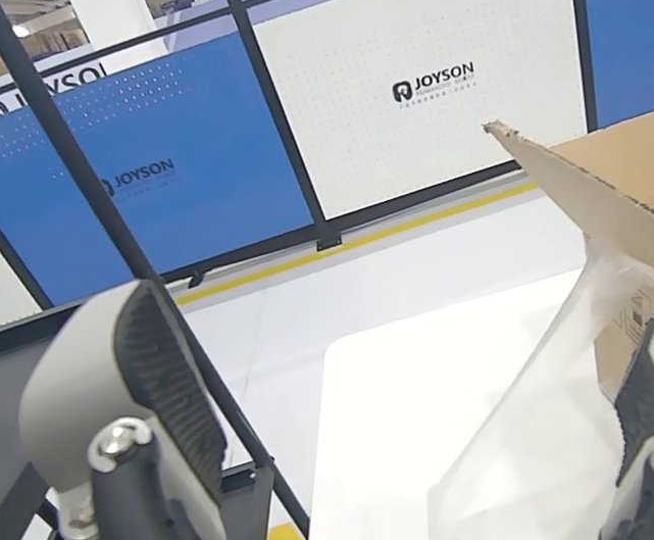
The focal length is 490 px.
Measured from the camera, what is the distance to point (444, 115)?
7.737 feet

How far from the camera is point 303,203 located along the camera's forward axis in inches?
99.79

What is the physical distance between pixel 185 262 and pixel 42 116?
2.151 m

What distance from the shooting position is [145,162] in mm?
2434

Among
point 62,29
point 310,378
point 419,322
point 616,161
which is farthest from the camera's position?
point 62,29

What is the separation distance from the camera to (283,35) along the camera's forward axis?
2.212m

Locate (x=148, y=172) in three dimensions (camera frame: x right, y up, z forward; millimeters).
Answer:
(-835, 460, 2454)

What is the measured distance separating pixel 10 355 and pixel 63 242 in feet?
6.854

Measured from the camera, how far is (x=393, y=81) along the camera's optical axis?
228.8cm

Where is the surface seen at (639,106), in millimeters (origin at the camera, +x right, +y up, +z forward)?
(1592, 852, 2325)

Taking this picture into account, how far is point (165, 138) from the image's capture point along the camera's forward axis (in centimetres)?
238.8

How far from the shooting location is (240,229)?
2588 millimetres

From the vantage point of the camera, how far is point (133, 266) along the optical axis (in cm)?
62.7

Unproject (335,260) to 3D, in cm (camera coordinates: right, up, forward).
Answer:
(4.5, 4.5, 241.7)

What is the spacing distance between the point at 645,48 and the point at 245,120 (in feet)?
6.446

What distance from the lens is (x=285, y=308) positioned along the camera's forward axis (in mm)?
2171

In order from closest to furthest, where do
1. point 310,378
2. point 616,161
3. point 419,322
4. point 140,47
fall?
1. point 616,161
2. point 419,322
3. point 310,378
4. point 140,47

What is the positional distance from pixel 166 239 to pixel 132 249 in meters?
2.066

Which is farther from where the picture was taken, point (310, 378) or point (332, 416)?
point (310, 378)

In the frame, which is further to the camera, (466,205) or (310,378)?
(466,205)

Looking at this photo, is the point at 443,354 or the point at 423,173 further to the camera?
the point at 423,173

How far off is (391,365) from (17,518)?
35.8 centimetres

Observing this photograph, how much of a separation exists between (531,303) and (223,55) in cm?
206.6
